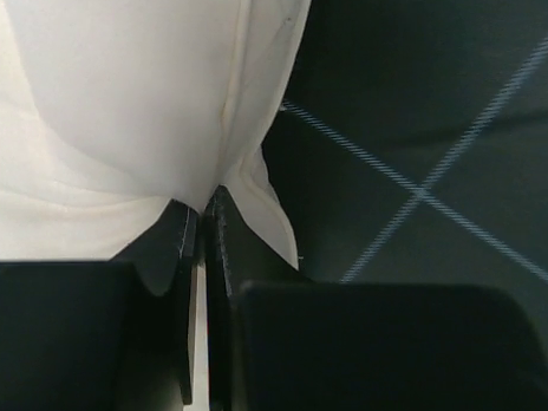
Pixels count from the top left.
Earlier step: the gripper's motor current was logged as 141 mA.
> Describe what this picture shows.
A dark gripper is closed on a piece of off-white fabric, next to a dark surface with pale crossing lines.
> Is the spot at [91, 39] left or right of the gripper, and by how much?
left by 4.8 cm
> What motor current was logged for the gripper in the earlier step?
The logged motor current was 141 mA.
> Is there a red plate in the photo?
No, there is no red plate in the photo.
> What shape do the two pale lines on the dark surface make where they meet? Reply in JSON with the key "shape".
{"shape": "cross"}
